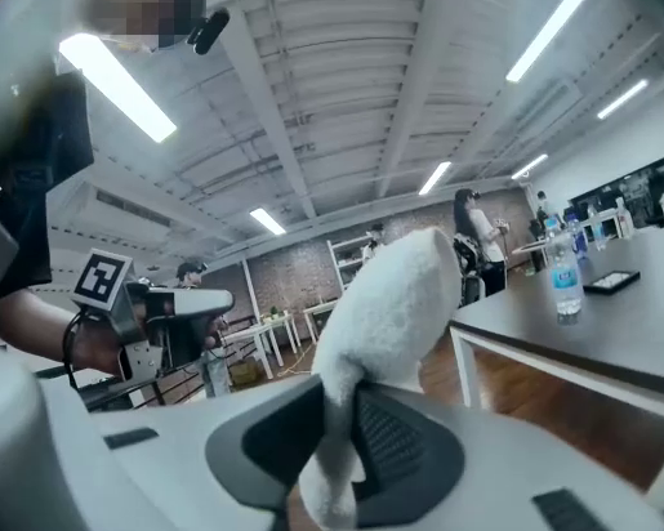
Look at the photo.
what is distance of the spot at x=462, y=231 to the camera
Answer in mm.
1658 mm
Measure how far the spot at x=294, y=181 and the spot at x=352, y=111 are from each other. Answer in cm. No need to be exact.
124 cm
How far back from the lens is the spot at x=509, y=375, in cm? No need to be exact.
99 cm
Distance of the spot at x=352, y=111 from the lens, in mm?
2116 mm
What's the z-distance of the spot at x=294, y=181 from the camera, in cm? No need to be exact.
276 cm
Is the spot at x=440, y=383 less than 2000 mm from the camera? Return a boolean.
true
